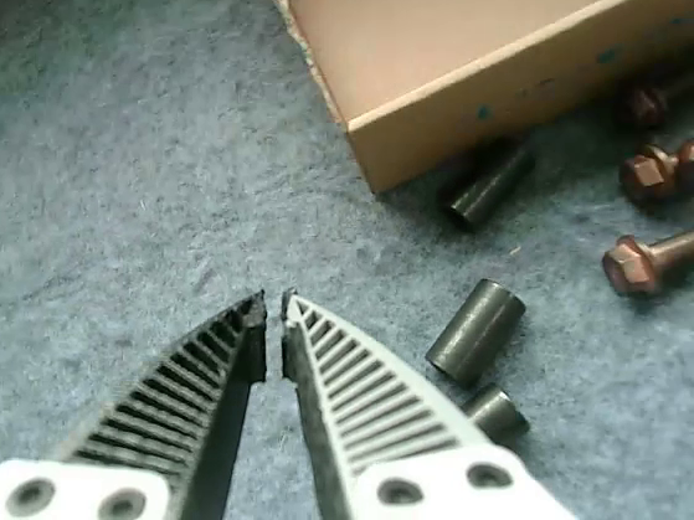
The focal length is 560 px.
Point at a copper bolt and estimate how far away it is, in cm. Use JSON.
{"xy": [635, 266], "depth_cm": 17.6}
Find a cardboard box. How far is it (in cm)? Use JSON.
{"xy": [450, 36], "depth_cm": 24.5}
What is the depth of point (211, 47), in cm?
29.2
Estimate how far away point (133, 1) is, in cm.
32.5
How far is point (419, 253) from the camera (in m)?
0.216
